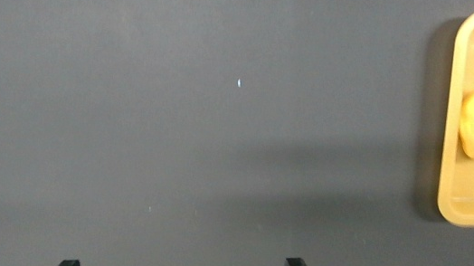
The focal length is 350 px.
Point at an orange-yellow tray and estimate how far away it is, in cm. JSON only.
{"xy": [466, 184], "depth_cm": 46.1}
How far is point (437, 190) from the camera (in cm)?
47.0
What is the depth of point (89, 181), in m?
0.513
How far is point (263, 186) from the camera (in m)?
0.492
